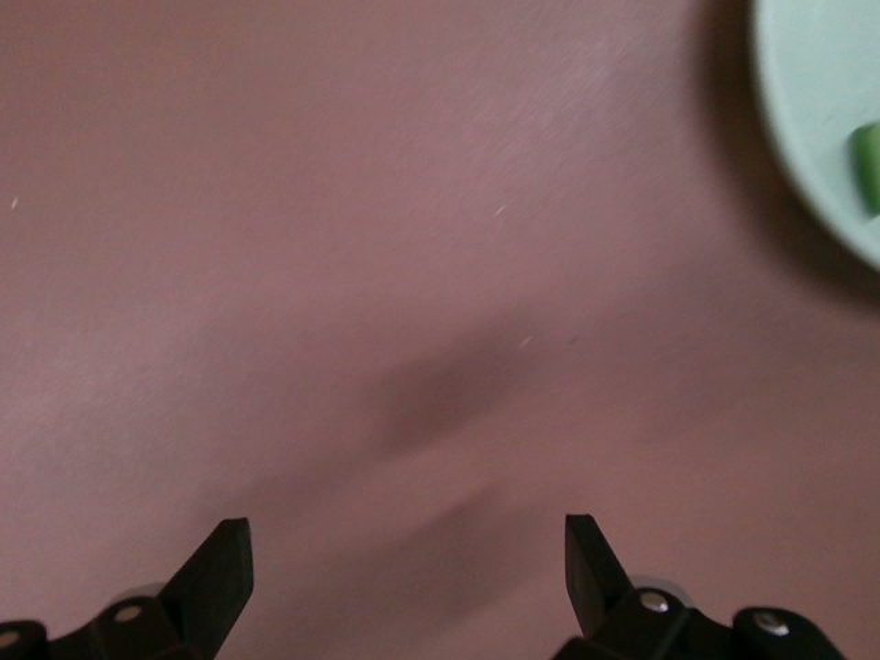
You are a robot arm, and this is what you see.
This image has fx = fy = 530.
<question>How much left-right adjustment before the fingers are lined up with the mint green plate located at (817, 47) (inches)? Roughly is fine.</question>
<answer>Around 6 in right.</answer>
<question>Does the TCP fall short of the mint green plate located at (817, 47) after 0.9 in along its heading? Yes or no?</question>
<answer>yes</answer>
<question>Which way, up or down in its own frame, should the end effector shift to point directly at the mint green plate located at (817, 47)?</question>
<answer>The gripper should go up.</answer>
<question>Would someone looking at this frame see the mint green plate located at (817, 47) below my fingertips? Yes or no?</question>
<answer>No.</answer>
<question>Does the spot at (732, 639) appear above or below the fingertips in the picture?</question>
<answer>The spot at (732, 639) appears below the fingertips in the picture.</answer>
